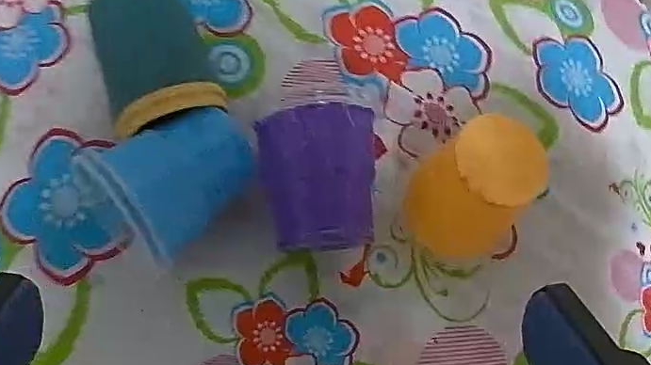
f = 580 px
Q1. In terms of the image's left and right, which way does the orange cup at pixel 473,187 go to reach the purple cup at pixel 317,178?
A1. left

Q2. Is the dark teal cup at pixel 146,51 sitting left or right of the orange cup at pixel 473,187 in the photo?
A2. left

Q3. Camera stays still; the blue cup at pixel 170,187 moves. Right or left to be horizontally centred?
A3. right

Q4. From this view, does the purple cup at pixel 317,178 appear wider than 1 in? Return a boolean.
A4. True

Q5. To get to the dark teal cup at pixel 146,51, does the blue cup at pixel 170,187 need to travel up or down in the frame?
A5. up

